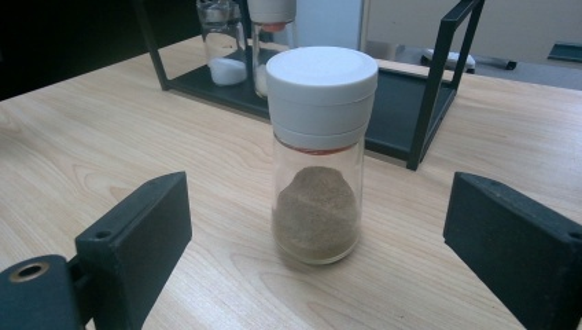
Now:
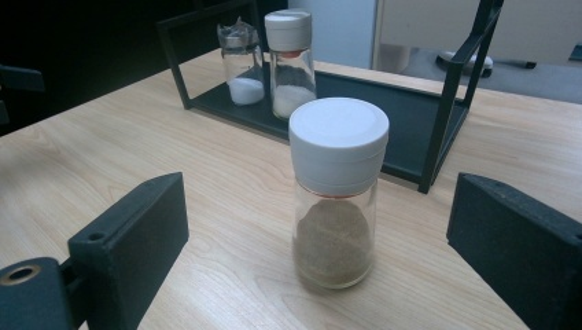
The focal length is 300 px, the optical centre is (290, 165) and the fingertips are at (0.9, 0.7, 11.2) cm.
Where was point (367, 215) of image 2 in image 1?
[354, 179]
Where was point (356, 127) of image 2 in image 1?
[342, 68]
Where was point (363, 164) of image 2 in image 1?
[350, 108]
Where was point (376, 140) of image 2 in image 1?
[366, 79]
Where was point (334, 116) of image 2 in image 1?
[317, 59]
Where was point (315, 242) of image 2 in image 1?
[296, 214]
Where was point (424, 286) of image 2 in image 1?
[415, 261]
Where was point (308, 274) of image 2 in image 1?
[288, 249]
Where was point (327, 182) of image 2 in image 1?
[310, 132]
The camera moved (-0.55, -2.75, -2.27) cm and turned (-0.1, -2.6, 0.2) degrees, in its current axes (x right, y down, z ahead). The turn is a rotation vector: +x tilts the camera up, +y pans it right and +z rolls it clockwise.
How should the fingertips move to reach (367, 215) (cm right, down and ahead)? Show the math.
Match in image 1: (354, 179)
Lens distortion: small
With the camera's turn undone = (354, 179) rotated by (0.1, 2.6, -0.2) degrees = (368, 178)
Shift in y = 178 - 215 = -37 px
Pixels from centre = 178 - 165 = 13 px
Depth = (focal length · move down - pixels from centre · move ahead) / shift = (300 · (-2.75) - 13 · (-2.27)) / (-37) = (-825 - (-29.51)) / (-37) = -795.49 / (-37) = 21.5 cm
Right of the camera = (x - centre x) · depth / focal length = (367 - 290) · 21.5 / 300 = 5.5 cm
Down from the camera = (y - centre y) · depth / focal length = (215 - 165) · 21.5 / 300 = 3.6 cm
Offset = (right, down, depth) - fingertips = (5.5, 3.6, 21.5) - (0.9, 0.7, 11.2) = (4.6, 2.9, 10.3) cm
Between the fingers? no
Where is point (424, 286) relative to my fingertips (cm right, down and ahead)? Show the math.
Match in image 1: (415, 261)
Lens distortion: small
With the camera's turn undone = (415, 261) rotated by (0.1, 2.6, -0.2) degrees = (432, 262)
Shift in y = 262 - 286 = -24 px
Pixels from centre = 262 - 165 = 97 px
Depth = (focal length · move down - pixels from centre · move ahead) / shift = (300 · (-2.75) - 97 · (-2.27)) / (-24) = (-825 - (-220.19)) / (-24) = -604.81 / (-24) = 25.2 cm
Right of the camera ≈ 11.4 cm
Down from the camera ≈ 10.3 cm
Offset = (right, down, depth) - fingertips = (11.4, 10.3, 25.2) - (0.9, 0.7, 11.2) = (10.5, 9.6, 14.0) cm
Between the fingers? no
